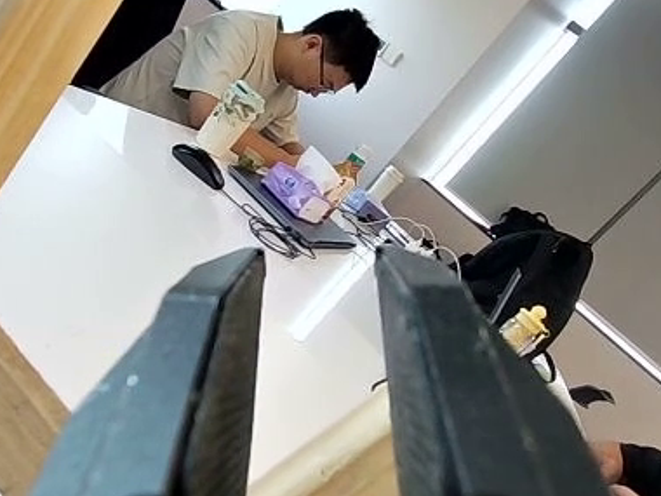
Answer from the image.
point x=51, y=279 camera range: 42.2 centimeters
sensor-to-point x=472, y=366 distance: 6.7 centimeters
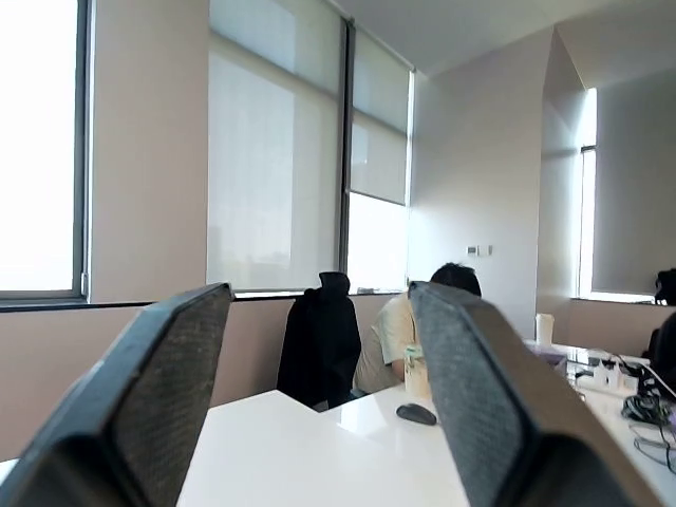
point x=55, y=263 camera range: 128.3 centimeters
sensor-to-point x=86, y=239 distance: 130.8 centimeters
